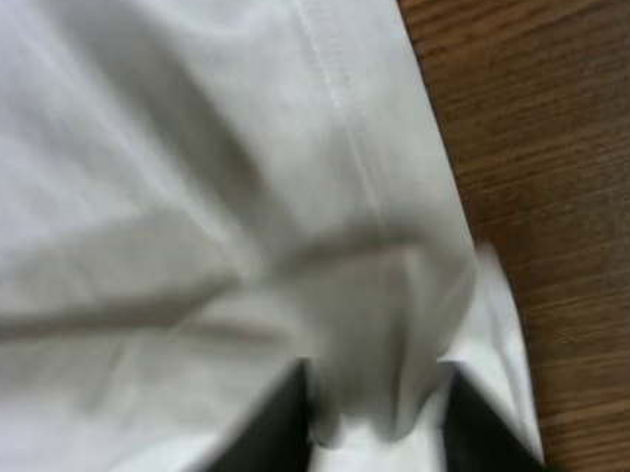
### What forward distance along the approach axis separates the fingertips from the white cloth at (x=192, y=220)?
0.059 m

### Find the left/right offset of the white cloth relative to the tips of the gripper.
left 0.060 m

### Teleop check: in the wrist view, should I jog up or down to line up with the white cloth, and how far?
up 0.006 m

